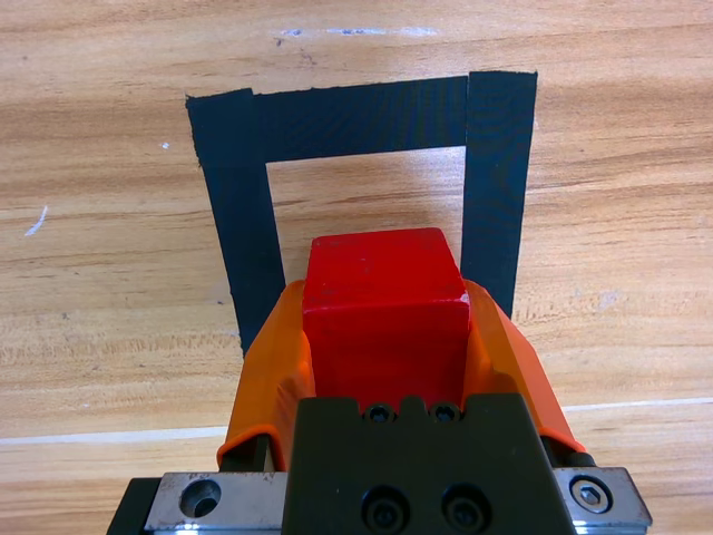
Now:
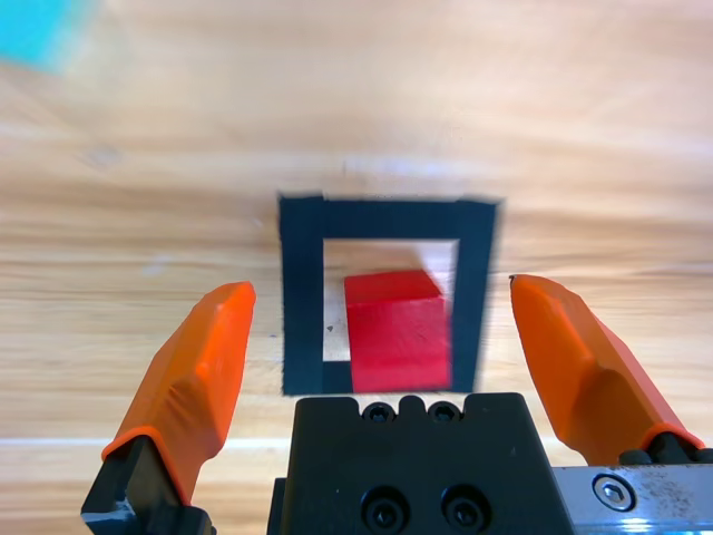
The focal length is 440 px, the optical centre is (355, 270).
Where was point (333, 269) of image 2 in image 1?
[287, 204]
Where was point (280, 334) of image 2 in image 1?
[229, 301]
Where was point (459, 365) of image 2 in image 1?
hidden
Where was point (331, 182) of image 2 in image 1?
[262, 67]
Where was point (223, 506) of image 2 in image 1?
hidden
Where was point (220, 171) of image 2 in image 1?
[87, 67]
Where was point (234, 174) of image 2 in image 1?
[111, 70]
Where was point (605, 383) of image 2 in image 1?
on the gripper
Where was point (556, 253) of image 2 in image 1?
[626, 151]
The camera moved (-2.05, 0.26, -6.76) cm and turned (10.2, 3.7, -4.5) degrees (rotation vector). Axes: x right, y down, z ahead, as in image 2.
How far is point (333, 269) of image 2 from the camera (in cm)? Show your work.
Match in image 1: (287, 204)
Lens distortion: small
With the camera's turn undone = (287, 204) rotated by (-10.2, -3.7, 4.5) degrees = (261, 276)
Parallax in x = 261 - 333 = -72 px
Pixels from centre = 261 - 355 = -94 px
Depth = (focal length × move right - pixels from centre × move ahead) / parallax = (440 × (-2.05) - (-94) × (-6.76)) / (-72) = (-902 - 635.44) / (-72) = -1537.44 / (-72) = 21.4 cm
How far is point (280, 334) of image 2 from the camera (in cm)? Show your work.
Match in image 1: (229, 301)
Lens distortion: small
With the camera's turn undone = (229, 301) rotated by (-10.2, -3.7, 4.5) degrees = (188, 371)
Parallax in x = 188 - 280 = -92 px
Pixels from centre = 188 - 355 = -167 px
Depth = (focal length × move right - pixels from centre × move ahead) / parallax = (440 × (-2.05) - (-167) × (-6.76)) / (-92) = (-902 - 1128.92) / (-92) = -2030.92 / (-92) = 22.1 cm
